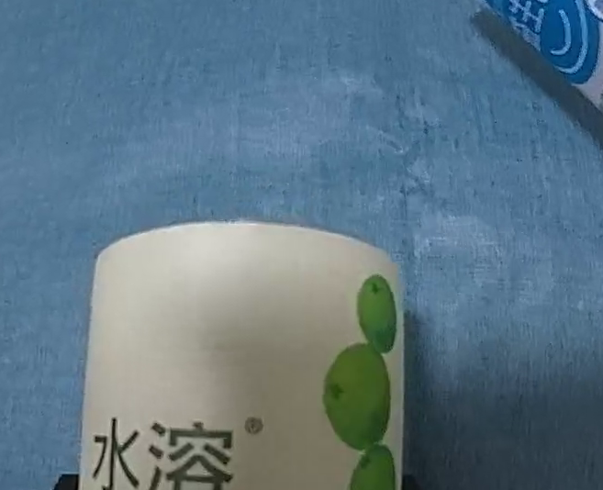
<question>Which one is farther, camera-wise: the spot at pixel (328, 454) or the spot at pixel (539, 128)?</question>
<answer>the spot at pixel (539, 128)</answer>
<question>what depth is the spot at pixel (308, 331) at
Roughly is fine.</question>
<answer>~8 cm</answer>
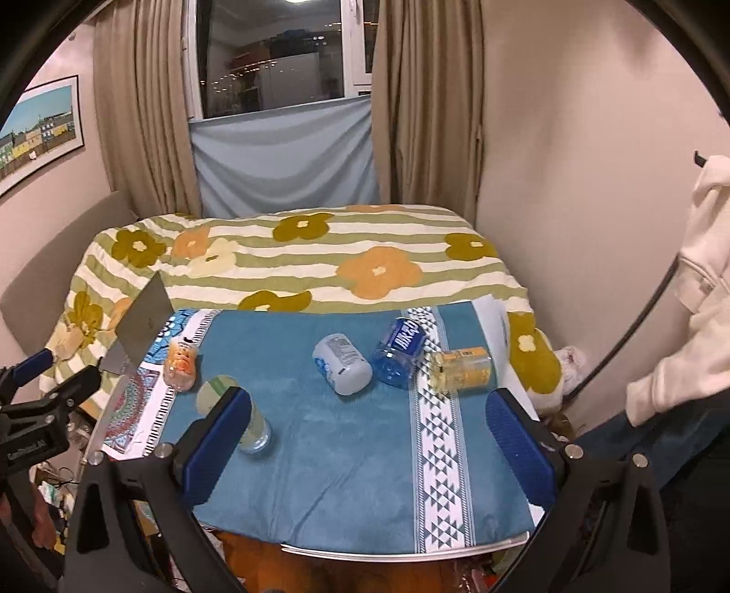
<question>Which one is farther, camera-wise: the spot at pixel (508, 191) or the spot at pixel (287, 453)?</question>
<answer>the spot at pixel (508, 191)</answer>
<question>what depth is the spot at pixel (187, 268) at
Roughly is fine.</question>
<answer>~104 cm</answer>
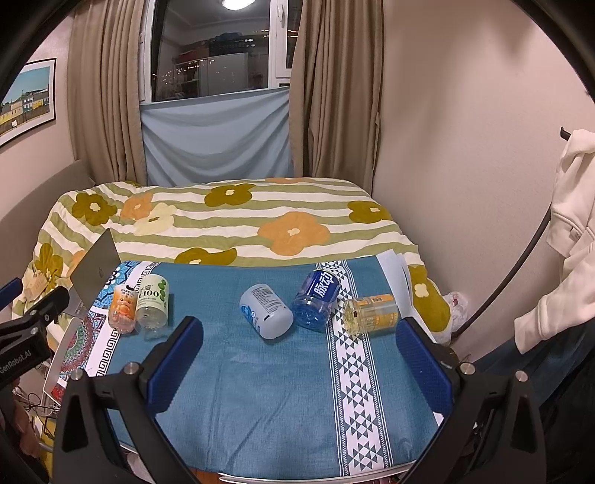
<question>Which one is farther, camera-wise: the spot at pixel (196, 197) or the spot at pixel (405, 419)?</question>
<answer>the spot at pixel (196, 197)</answer>
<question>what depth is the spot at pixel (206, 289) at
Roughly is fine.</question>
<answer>~44 cm</answer>
